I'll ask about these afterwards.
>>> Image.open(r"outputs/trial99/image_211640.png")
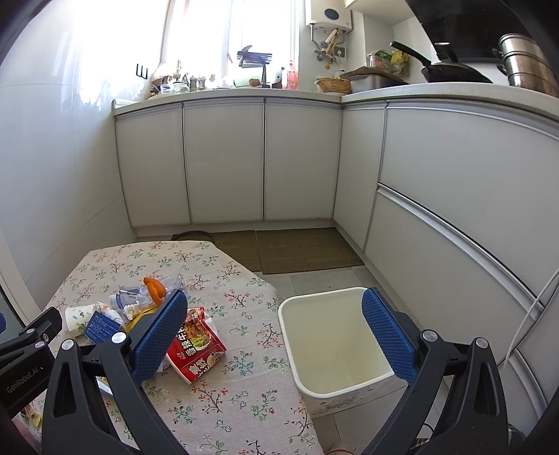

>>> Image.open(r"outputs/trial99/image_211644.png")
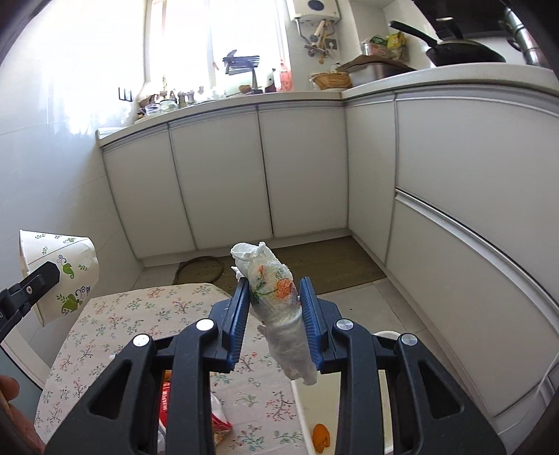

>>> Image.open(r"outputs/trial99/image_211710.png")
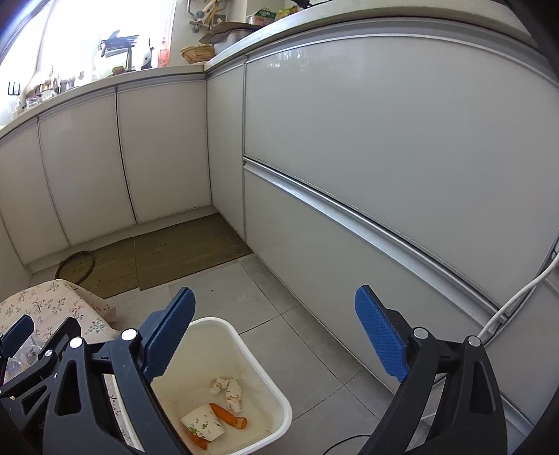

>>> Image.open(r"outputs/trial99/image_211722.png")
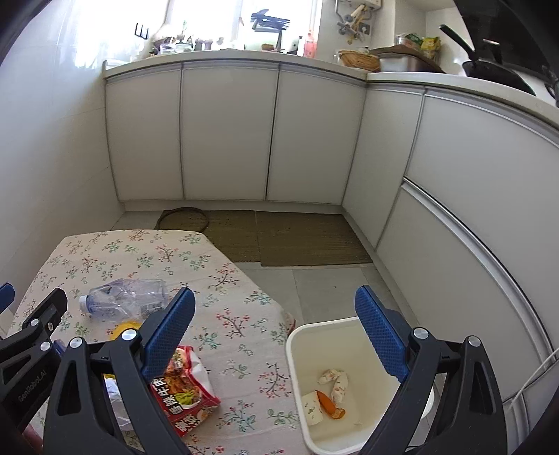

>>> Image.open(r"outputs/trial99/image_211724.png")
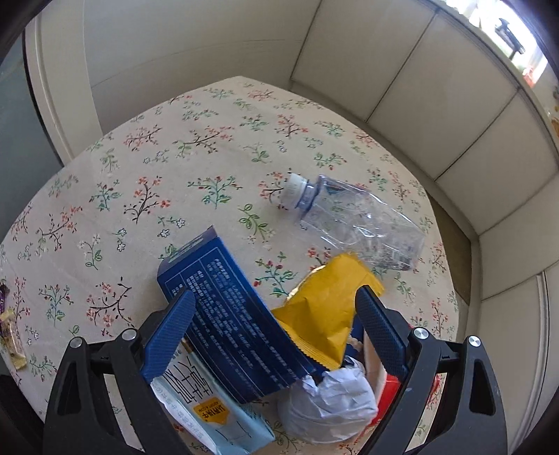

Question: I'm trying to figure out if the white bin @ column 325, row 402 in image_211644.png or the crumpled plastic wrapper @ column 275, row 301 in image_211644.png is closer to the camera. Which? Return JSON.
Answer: {"estimate": "crumpled plastic wrapper"}

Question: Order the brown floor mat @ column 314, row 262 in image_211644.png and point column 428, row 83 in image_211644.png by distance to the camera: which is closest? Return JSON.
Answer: {"estimate": "point column 428, row 83 in image_211644.png"}

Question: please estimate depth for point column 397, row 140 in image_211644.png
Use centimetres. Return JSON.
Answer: {"estimate_cm": 55.2}

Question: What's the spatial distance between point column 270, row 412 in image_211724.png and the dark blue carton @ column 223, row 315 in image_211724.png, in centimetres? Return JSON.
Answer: {"estimate_cm": 10.6}

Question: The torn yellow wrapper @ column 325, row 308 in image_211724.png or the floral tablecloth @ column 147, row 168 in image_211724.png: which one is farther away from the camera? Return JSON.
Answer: {"estimate": "floral tablecloth"}

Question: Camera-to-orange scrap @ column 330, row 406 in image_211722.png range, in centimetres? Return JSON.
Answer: {"estimate_cm": 37.5}

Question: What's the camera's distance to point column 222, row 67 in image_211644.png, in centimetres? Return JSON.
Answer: {"estimate_cm": 95.9}

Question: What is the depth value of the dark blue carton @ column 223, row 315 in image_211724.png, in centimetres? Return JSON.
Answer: {"estimate_cm": 12.3}

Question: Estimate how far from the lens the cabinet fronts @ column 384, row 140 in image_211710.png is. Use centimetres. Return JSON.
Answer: {"estimate_cm": 25.1}

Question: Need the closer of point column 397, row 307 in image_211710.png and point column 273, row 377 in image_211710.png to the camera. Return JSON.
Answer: {"estimate": "point column 397, row 307 in image_211710.png"}

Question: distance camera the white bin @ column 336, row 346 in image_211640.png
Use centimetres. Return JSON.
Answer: {"estimate_cm": 51.5}

